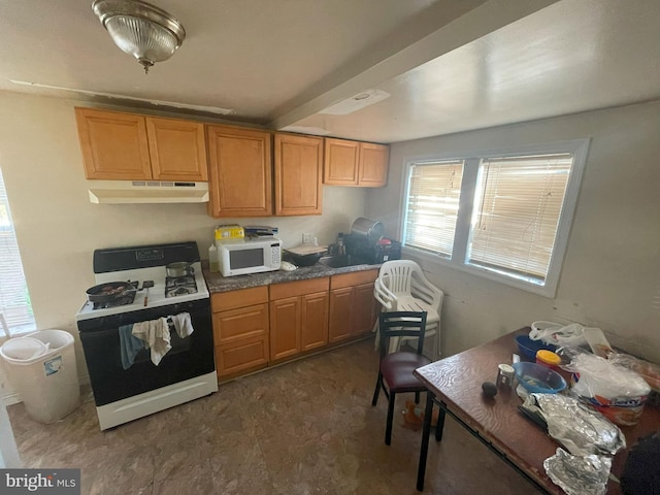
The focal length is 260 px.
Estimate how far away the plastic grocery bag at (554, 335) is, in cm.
160.1
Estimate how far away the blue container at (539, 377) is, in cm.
134.2
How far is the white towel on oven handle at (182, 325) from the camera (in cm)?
191.1
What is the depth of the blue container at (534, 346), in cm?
158.9
